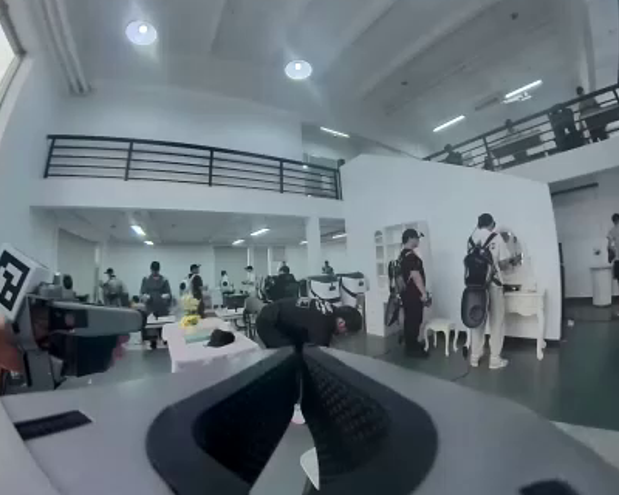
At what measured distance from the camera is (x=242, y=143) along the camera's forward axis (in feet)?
14.01

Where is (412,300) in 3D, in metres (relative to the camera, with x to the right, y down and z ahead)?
(1.292, 0.683, 2.786)

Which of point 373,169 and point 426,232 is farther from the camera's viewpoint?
point 373,169

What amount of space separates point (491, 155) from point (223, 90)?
5.80 meters

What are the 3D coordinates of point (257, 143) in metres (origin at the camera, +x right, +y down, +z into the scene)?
(-1.074, -2.158, 4.451)

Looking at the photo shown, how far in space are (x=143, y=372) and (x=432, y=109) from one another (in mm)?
8791

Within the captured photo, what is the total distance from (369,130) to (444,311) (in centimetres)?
527.2

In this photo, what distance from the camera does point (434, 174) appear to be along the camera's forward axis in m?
3.44

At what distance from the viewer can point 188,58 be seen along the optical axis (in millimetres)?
3645

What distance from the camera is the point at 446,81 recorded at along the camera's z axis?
467.9 cm

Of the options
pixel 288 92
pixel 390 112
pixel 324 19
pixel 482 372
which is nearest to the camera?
pixel 482 372

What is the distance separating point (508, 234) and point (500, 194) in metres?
0.57

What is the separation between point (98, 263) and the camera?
4.63m

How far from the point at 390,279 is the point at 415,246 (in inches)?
21.47

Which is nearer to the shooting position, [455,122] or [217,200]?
[217,200]

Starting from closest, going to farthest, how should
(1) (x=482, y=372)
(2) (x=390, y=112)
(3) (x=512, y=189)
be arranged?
1. (1) (x=482, y=372)
2. (3) (x=512, y=189)
3. (2) (x=390, y=112)

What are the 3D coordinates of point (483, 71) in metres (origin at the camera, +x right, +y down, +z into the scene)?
(4.447, -4.318, 4.111)

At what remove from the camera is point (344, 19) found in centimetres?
329.1

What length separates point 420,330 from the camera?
9.403ft

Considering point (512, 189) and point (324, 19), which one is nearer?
point (512, 189)

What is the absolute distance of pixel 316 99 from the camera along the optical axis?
525.0 centimetres

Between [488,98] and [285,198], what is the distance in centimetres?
667.8

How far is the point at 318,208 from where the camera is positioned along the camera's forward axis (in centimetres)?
479.0
